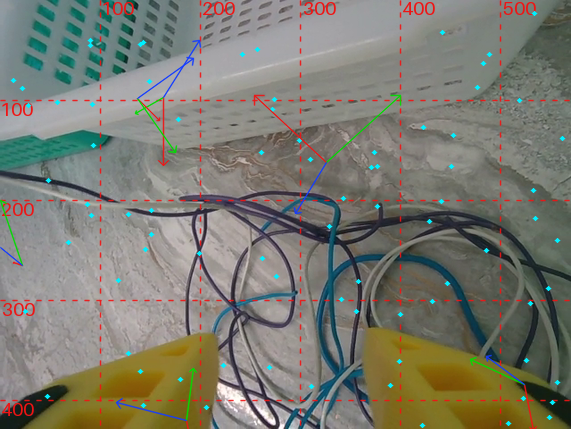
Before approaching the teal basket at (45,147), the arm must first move 187 mm left and 5 mm up.
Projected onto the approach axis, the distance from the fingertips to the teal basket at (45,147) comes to 194 mm.
